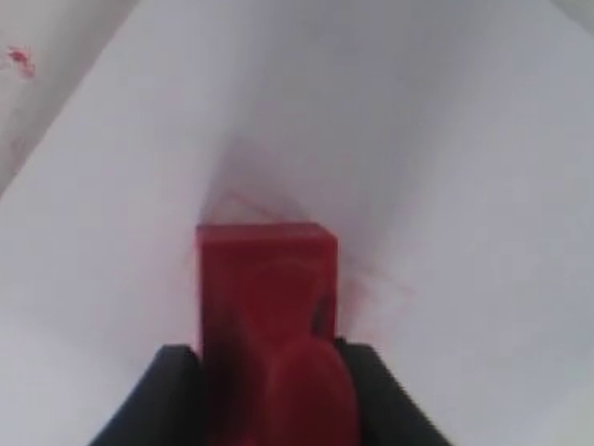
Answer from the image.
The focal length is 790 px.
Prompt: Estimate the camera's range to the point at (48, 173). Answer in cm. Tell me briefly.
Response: Roughly 15.1 cm from the viewpoint.

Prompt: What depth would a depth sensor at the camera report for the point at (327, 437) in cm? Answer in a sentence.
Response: It's 9.0 cm away.

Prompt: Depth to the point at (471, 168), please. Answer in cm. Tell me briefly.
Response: Roughly 17.6 cm from the viewpoint.

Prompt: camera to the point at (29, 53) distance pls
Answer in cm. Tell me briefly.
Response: Estimated at 14.7 cm.

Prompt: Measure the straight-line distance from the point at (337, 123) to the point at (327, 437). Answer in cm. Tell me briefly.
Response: roughly 8.8 cm

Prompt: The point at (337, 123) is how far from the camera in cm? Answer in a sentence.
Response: The depth is 16.6 cm.

